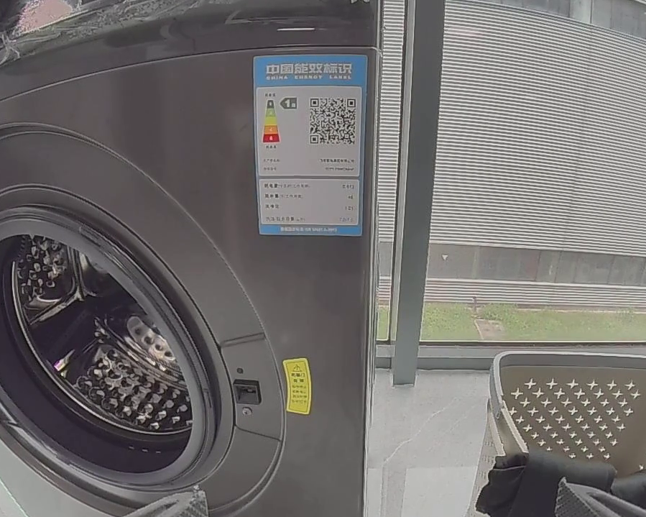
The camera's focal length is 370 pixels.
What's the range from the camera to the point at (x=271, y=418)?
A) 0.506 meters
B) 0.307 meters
B
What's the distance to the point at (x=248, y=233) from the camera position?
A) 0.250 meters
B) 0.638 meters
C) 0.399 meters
A
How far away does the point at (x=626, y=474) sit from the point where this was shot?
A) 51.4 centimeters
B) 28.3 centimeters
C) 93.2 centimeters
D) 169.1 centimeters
A
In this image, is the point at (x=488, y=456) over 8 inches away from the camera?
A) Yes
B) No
A
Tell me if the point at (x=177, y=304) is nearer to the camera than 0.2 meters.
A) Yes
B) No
B
